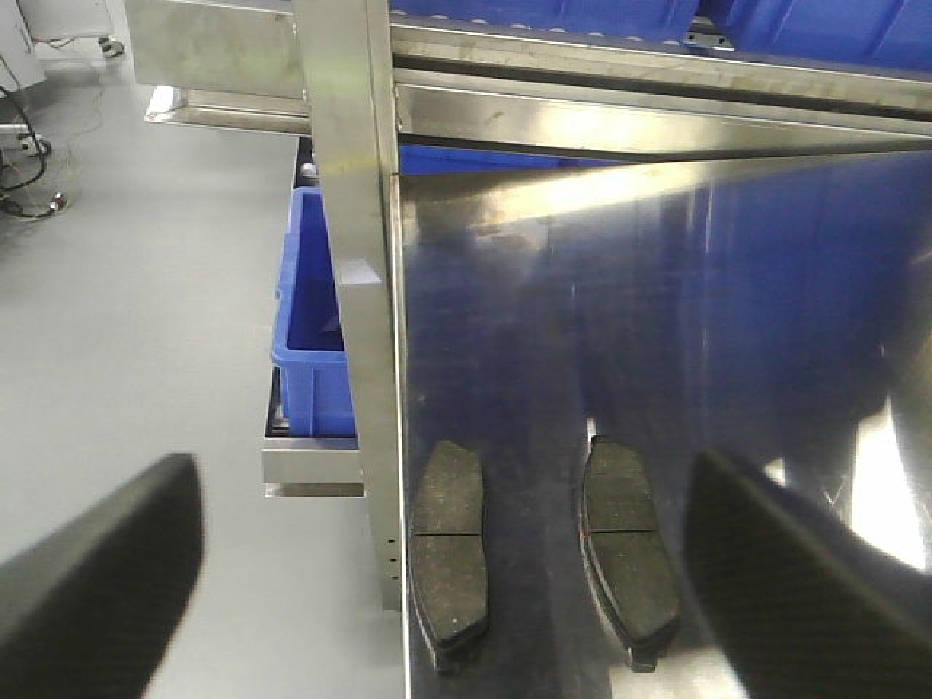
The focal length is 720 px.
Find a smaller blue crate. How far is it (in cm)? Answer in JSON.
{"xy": [309, 356], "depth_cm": 80.3}
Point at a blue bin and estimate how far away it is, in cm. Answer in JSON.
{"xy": [871, 32], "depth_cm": 63.3}
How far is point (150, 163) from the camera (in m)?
2.021
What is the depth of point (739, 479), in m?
0.106
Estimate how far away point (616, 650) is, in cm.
29.7
